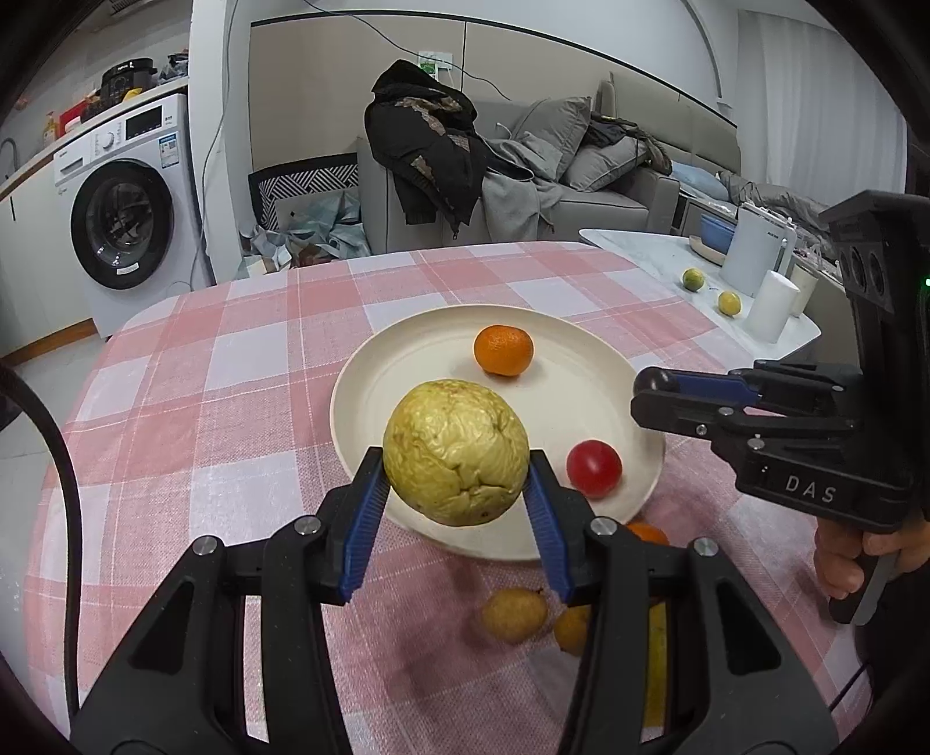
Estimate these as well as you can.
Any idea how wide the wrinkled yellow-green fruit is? The width across the wrinkled yellow-green fruit works out to 4.2 cm.
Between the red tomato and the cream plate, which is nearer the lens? In this photo, of the cream plate and the red tomato, the one closer to the camera is the red tomato.
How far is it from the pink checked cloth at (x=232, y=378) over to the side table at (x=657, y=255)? Measured in 3D, the distance from the pink checked cloth to the side table is 91.2 cm.
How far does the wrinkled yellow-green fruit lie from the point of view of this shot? By my estimate, the wrinkled yellow-green fruit is 8.9 cm from the camera.
